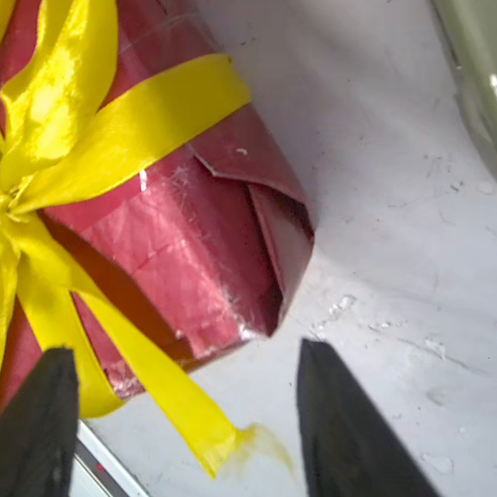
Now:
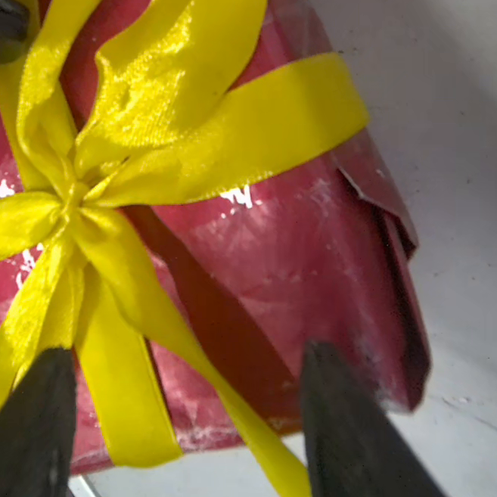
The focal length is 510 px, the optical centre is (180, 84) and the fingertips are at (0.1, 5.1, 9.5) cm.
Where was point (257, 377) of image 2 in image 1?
[157, 330]
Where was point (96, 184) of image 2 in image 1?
[15, 194]
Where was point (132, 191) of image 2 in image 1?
[41, 196]
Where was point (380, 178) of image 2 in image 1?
[241, 155]
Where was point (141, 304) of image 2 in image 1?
[64, 286]
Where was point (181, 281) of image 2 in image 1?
[88, 264]
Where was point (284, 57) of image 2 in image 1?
[145, 72]
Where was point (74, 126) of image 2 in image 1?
out of view
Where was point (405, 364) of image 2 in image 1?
[264, 301]
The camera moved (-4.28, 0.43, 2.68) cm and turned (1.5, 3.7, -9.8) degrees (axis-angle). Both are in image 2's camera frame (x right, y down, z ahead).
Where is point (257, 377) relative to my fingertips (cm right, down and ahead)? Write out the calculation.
Same point in image 1: (157, 330)
Lens distortion: small
Corrected for the turn = (157, 330) rotated by (-1.5, -3.7, 9.8) degrees = (80, 338)
Shift in x = 80 − 257 = -177 px
Pixels from centre = 80 − 180 = -100 px
Depth = (focal length × move right − pixels from centre × move ahead) ÷ shift = (510 × (-4.28) − (-100) × 2.68) ÷ (-177) = (-2182.8 − (-268)) ÷ (-177) = -1914.8 ÷ (-177) = 10.8 cm
Right of the camera ≈ 1.6 cm
Down from the camera ≈ 5.8 cm
Offset = (right, down, depth) − fingertips = (1.6, 5.8, 10.8) − (0.1, 5.1, 9.5) = (1.5, 0.7, 1.3) cm
If I closed now, would that point be between the fingertips? maybe
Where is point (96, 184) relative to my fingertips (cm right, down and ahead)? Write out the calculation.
Same point in image 1: (15, 194)
Lens distortion: small
Corrected for the turn = (15, 194) rotated by (-1.5, -3.7, 9.8) degrees = (-41, 177)
Shift in x = -41 − 96 = -137 px
Pixels from centre = -41 − 180 = -221 px
Depth = (focal length × move right − pixels from centre × move ahead) ÷ shift = (510 × (-4.28) − (-221) × 2.68) ÷ (-137) = (-2182.8 − (-592.28)) ÷ (-137) = -1590.52 ÷ (-137) = 11.6 cm
Right of the camera ≈ -1.9 cm
Down from the camera ≈ 2.1 cm
Offset = (right, down, depth) − fingertips = (-1.9, 2.1, 11.6) − (0.1, 5.1, 9.5) = (-2.0, -3.0, 2.1) cm
If I closed now, would that point be between the fingertips? no
